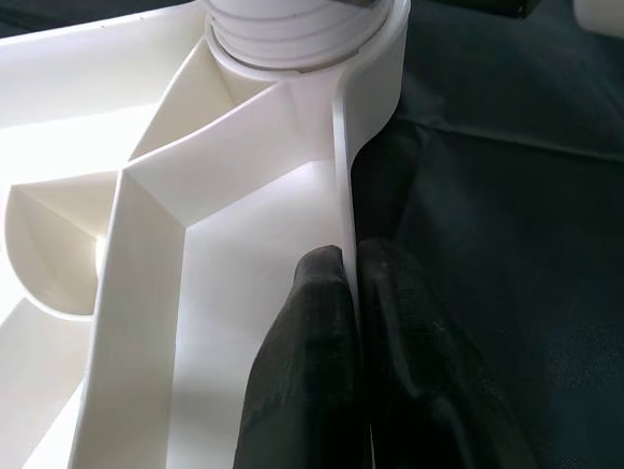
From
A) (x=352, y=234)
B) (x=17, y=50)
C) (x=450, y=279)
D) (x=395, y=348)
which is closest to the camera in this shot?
(x=395, y=348)

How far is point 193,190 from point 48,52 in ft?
0.272

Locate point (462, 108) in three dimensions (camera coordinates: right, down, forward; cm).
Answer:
(5.0, -4.2, 14.5)

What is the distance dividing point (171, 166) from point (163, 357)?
5.4 centimetres

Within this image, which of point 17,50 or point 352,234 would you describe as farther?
point 17,50

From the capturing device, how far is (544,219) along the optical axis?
4.88 inches

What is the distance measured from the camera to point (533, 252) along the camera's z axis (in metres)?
0.120

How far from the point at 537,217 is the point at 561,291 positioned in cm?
2.3

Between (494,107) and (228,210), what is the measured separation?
9.5 centimetres

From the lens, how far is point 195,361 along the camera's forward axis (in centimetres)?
12.6

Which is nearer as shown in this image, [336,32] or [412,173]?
[336,32]

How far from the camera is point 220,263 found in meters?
0.140

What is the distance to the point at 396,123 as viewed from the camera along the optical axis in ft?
0.484

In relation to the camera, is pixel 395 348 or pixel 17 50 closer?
pixel 395 348

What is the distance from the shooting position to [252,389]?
65 mm

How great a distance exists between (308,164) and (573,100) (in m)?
0.088

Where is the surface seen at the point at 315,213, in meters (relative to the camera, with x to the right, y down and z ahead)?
(0.001, -0.007, 0.137)

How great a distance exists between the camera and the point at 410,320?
6.4 centimetres

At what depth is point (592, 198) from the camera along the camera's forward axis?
0.405 feet

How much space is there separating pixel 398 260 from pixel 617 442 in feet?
0.223

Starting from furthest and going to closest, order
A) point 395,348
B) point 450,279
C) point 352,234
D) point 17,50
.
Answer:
point 17,50
point 450,279
point 352,234
point 395,348

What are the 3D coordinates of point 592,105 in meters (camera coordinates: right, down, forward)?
(0.089, -0.041, 0.137)

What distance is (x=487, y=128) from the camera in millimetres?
141
